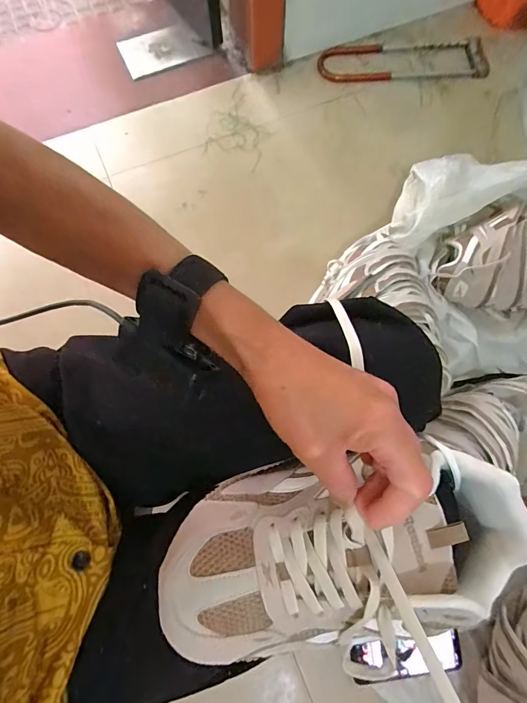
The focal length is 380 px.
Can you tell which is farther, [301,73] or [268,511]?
[301,73]

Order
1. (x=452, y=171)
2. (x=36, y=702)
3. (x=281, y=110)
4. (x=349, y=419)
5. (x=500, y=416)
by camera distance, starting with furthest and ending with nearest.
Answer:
(x=281, y=110), (x=452, y=171), (x=500, y=416), (x=36, y=702), (x=349, y=419)

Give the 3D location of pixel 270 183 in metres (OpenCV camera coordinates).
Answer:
(0.016, -0.369, 0.829)

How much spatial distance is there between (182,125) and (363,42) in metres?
0.489

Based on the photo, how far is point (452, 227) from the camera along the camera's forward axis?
0.693 metres

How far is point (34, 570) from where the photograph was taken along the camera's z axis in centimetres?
25.4

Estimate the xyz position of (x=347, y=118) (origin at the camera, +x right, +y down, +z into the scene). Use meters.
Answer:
(0.194, -0.541, 0.877)

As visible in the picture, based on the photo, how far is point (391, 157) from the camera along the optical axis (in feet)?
2.852

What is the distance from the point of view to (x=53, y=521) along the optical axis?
0.258m

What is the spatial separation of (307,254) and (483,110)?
56.2 cm

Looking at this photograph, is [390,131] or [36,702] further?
[390,131]

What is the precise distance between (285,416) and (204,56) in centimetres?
103.7

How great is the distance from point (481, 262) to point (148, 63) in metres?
0.863

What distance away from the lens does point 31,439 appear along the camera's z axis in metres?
0.281

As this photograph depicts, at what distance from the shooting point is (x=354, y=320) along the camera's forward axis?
31.2 cm

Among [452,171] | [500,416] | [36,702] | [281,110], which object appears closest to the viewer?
[36,702]

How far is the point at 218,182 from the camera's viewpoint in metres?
0.819

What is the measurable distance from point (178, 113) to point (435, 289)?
687 mm

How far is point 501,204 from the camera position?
724 millimetres

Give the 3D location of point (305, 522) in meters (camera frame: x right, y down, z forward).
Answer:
(0.028, 0.112, 0.248)

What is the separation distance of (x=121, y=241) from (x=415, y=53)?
3.493ft

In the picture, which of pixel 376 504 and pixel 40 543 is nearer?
pixel 376 504

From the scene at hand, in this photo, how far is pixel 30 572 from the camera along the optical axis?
25.0 cm
